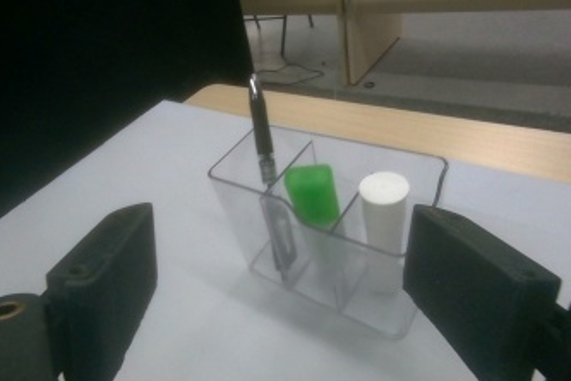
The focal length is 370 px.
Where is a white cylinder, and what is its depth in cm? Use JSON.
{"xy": [384, 187], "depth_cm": 20.9}
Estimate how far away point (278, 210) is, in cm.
21.4
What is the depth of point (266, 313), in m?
0.271
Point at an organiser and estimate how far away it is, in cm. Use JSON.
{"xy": [321, 260], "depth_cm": 22.2}
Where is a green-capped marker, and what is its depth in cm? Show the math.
Location: (309, 179)
Endpoints: (292, 200), (335, 191)
Size in the image = √((335 − 292)² + (200 − 191)²) = 44 px
Real size ≈ 2.3 cm
Depth = focal length × real size / size in the image = 370 × 2.3 / 44 = 19.3 cm
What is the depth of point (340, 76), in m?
1.812
